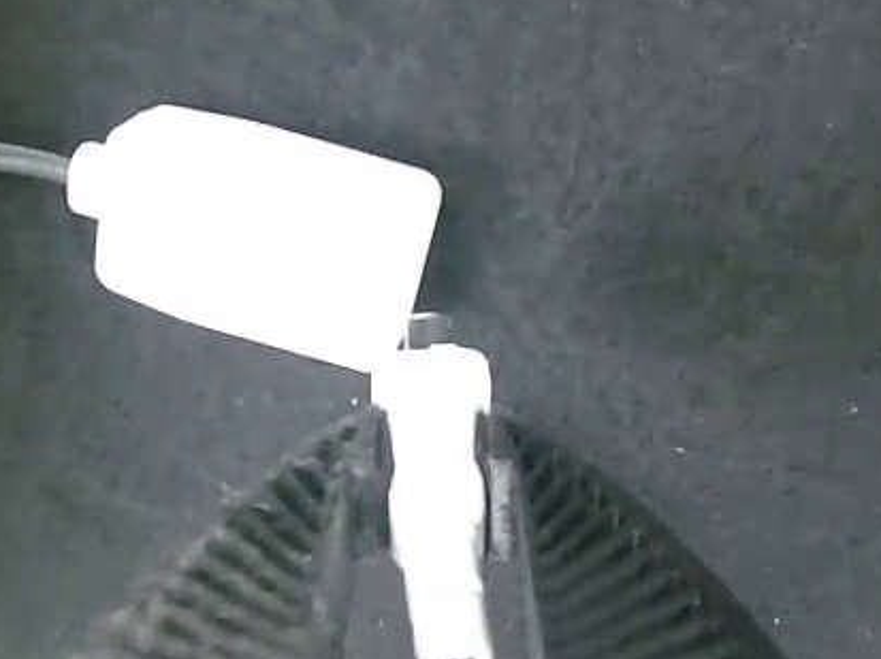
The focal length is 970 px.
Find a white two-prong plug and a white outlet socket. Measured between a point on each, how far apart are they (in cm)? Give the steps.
White two-prong plug: pixel (431, 508), depth: about 12.1 cm
White outlet socket: pixel (261, 233), depth: about 14.1 cm
Offset in the image plane: about 4.4 cm
Depth offset = 14.1 - 12.1 = 2.0 cm
Total distance = sqrt(offset in the image plane^2 + depth offset^2) = sqrt(4.4^2 + 2.0^2) = 4.8 cm
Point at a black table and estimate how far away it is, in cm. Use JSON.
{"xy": [841, 137], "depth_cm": 15.1}
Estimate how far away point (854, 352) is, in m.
0.17
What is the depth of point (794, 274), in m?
0.16
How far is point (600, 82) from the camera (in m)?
0.15
